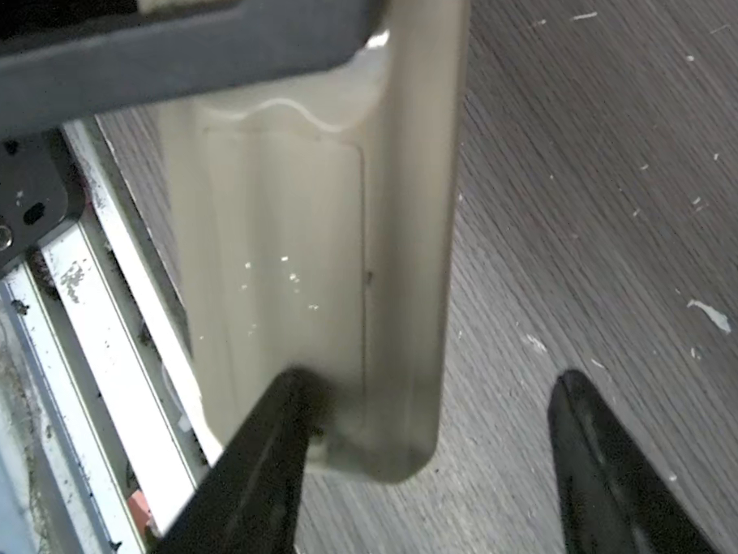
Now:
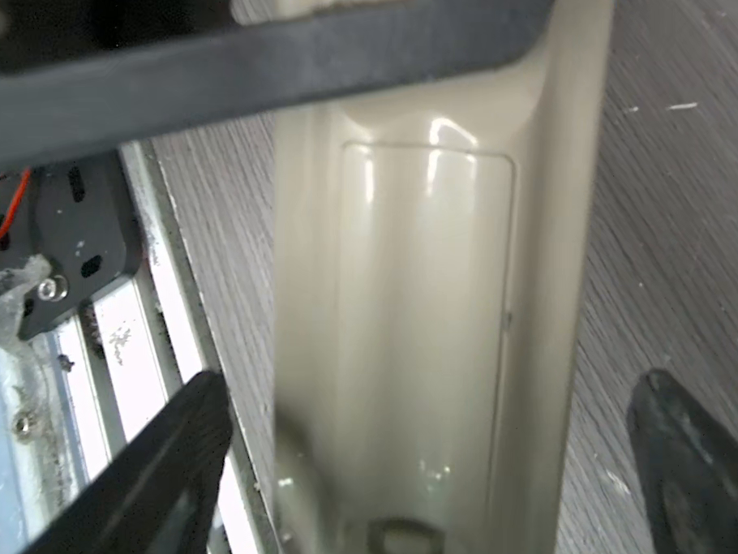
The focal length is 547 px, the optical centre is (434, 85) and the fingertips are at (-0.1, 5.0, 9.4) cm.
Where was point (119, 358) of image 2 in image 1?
[74, 296]
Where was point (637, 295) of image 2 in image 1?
[549, 186]
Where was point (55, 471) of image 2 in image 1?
[23, 404]
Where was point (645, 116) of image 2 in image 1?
[552, 27]
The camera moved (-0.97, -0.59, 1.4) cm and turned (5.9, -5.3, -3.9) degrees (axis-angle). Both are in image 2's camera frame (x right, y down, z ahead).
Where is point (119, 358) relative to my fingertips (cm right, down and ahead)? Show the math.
Same point in image 1: (74, 296)
Lens distortion: small, but non-square pixels can throw off triangulation
Depth ≈ 22.5 cm
Right of the camera ≈ -12.9 cm
Down from the camera ≈ 10.5 cm
Offset = (right, down, depth) − fingertips = (-12.9, 10.5, 22.5) − (-0.1, 5.0, 9.4) = (-12.8, 5.5, 13.1) cm
Would closing now pinch that exact spot? no
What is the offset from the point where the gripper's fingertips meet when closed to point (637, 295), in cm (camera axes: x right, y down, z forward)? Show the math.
Same point in image 1: (549, 186)
Lens distortion: small
Corrected for the turn = (549, 186) rotated by (-5.9, 5.3, 3.9) degrees = (597, 259)
Disparity in x = 597 − 637 = -40 px
Pixels from centre = 597 − 434 = 163 px
Depth = (focal length × move right − pixels from centre × move ahead) ÷ disparity = (547 × (-0.97) − 163 × 1.4) ÷ (-40) = (-530.59 − 228.2) ÷ (-40) = -758.79 ÷ (-40) = 19.0 cm
Right of the camera ≈ 7.1 cm
Down from the camera ≈ 6.8 cm
Offset = (right, down, depth) − fingertips = (7.1, 6.8, 19.0) − (-0.1, 5.0, 9.4) = (7.2, 1.8, 9.6) cm
Would closing now pinch that exact spot? no
